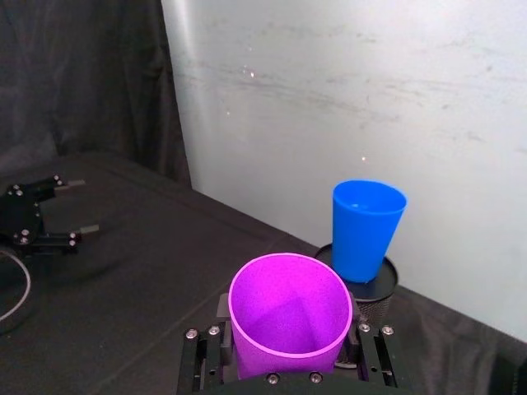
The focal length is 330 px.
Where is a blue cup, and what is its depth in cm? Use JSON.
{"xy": [374, 217], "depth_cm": 25.8}
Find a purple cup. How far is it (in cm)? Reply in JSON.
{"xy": [290, 304], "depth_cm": 16.9}
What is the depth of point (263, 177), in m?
0.928
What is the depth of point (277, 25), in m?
0.722
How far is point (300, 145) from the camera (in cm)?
80.8
